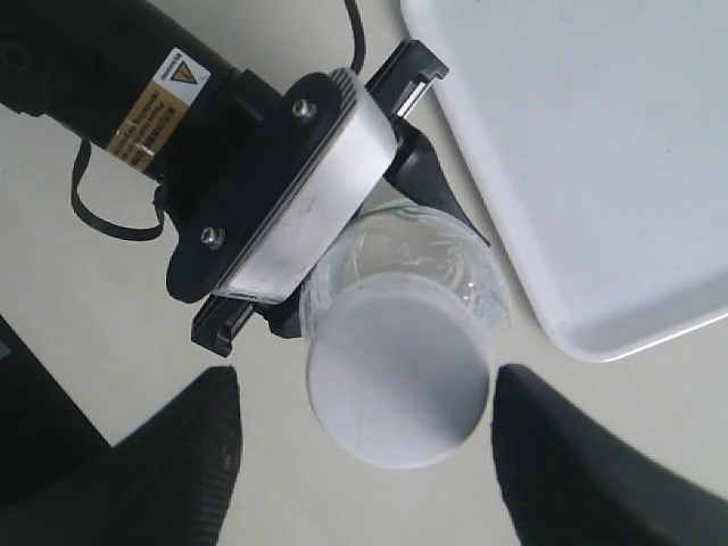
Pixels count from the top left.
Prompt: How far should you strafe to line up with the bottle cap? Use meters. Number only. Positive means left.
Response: -0.006

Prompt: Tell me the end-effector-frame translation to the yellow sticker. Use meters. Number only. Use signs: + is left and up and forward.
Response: 0.069, 0.055, 0.103

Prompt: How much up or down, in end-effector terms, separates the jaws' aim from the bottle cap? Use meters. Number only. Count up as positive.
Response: 0.009

